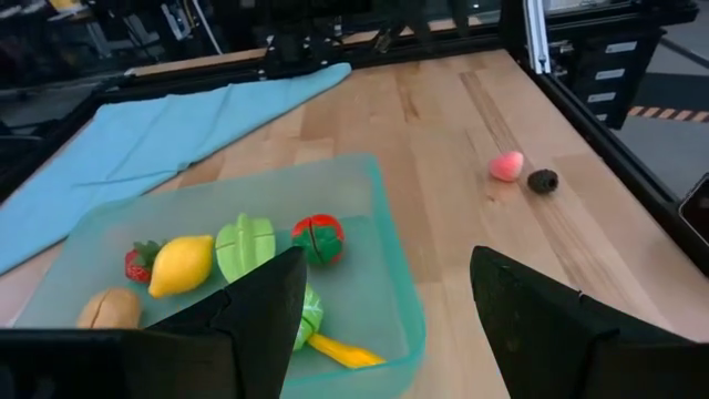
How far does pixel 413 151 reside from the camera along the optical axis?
416 mm

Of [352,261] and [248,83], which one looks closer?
[352,261]

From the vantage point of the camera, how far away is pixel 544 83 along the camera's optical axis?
1.599 ft

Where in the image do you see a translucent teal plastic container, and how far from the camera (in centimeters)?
(393, 278), 29.0 centimeters

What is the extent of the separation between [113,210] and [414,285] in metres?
0.264

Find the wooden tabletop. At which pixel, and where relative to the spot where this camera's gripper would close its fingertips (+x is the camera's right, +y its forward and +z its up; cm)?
(465,123), offset (12.4, 33.5, 11.8)

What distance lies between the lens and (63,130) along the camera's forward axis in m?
0.559

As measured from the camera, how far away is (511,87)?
1.636ft

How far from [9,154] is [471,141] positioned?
64.0 cm

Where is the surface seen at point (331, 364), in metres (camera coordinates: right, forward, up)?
(-0.018, 0.244, -0.109)

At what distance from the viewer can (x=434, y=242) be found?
314 millimetres

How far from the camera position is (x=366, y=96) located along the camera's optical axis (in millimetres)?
530

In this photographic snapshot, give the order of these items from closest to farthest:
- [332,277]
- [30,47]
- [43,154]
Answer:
[332,277]
[43,154]
[30,47]

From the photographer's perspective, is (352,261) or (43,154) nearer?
(352,261)

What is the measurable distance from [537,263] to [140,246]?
0.332 metres

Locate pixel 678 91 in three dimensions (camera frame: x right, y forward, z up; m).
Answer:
(1.755, 1.944, 0.614)

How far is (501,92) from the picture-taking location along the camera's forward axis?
489 millimetres

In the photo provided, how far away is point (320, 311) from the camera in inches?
9.77

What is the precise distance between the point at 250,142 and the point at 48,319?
29.7 centimetres
